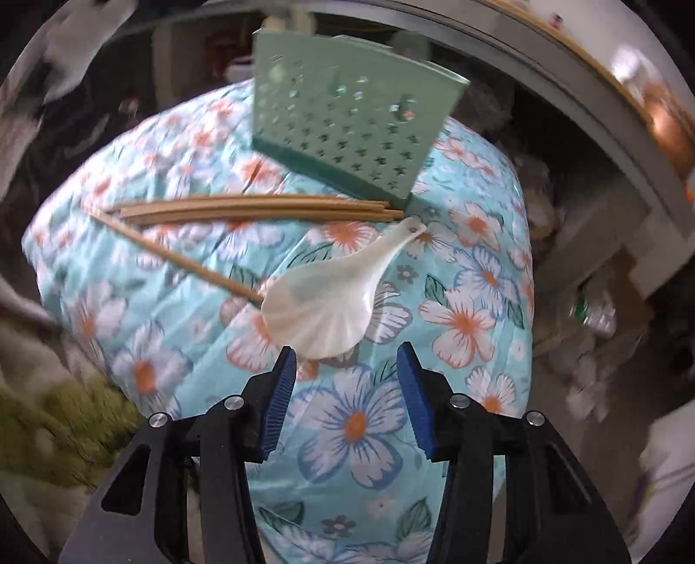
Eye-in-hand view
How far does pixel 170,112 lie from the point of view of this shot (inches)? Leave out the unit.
10.1

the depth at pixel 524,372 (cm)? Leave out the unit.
18.0

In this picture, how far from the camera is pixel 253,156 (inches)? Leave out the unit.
9.2

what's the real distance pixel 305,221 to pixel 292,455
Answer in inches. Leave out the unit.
6.8

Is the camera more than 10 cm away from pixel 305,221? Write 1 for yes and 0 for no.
1

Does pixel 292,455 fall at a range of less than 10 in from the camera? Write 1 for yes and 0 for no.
1

